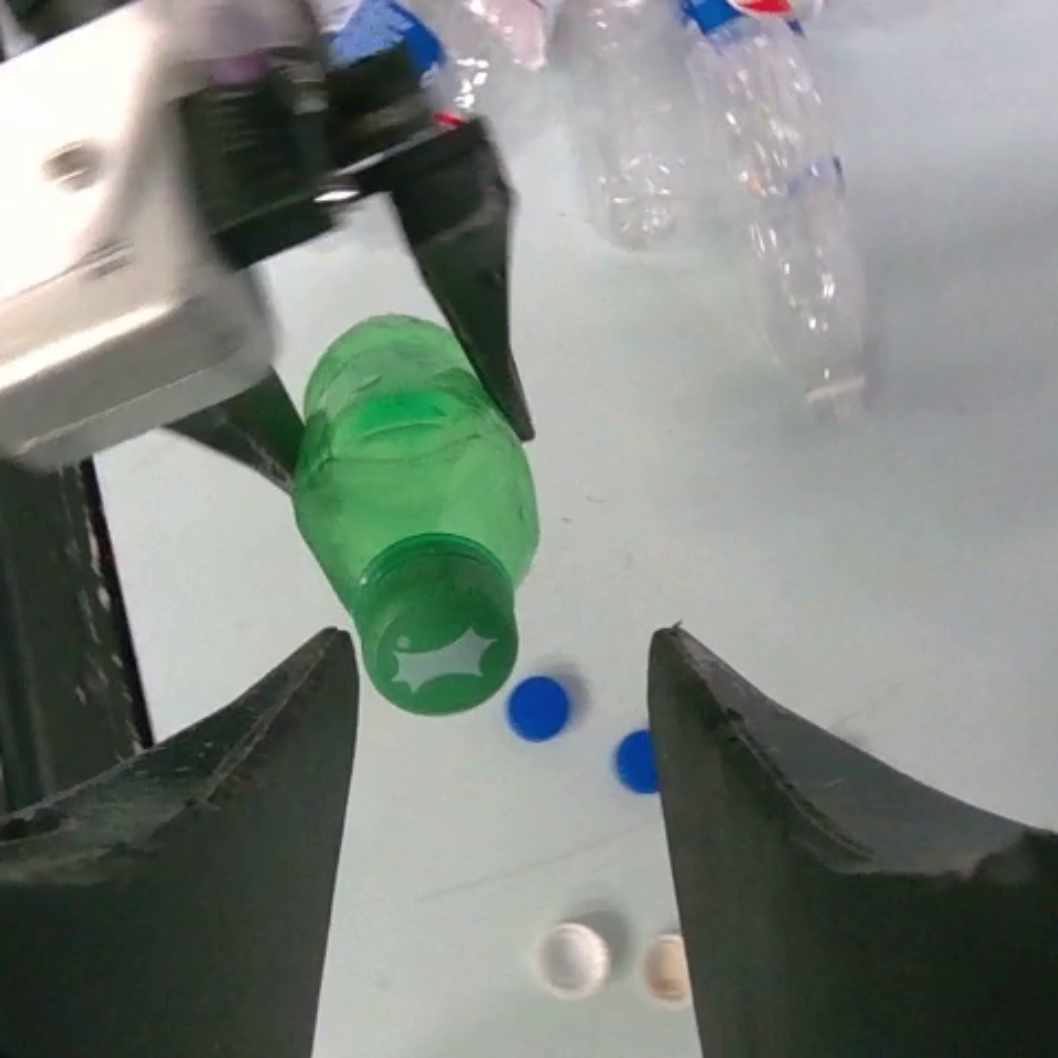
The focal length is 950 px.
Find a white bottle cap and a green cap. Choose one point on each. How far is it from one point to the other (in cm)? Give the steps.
White bottle cap: pixel (569, 953), depth ≈ 42.5 cm
Green cap: pixel (435, 605), depth ≈ 17.8 cm
Difference across the image ≈ 18.1 cm
Depth difference = 42.5 - 17.8 = 24.7 cm
Straight-line distance = √(difference across the image² + depth difference²) = √(18.1² + 24.7²) = 30.6 cm
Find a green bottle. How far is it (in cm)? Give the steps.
Position in the image: (415, 483)
Opposite edges: (319, 560), (526, 463)
Size in pixels = √((526 - 319)² + (560 - 463)²) = 229 px
True size ≈ 5.3 cm
Distance = focal length · true size / size in pixels = 950 · 5.3 / 229 = 22.0 cm
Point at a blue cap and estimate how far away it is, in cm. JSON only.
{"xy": [538, 699], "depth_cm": 45.2}
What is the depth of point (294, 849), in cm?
11.0
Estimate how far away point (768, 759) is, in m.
0.091
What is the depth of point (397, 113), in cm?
16.3
